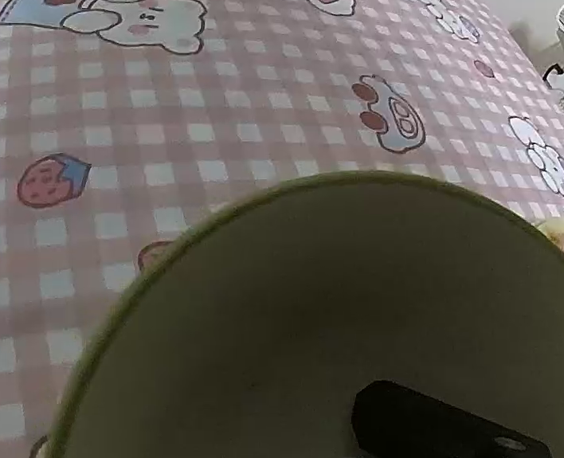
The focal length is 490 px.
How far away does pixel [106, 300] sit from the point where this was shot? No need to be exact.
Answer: Around 17 centimeters
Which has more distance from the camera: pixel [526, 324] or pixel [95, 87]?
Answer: Pixel [95, 87]
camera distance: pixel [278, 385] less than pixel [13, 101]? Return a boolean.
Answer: True
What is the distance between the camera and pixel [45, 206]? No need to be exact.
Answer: Around 18 centimeters
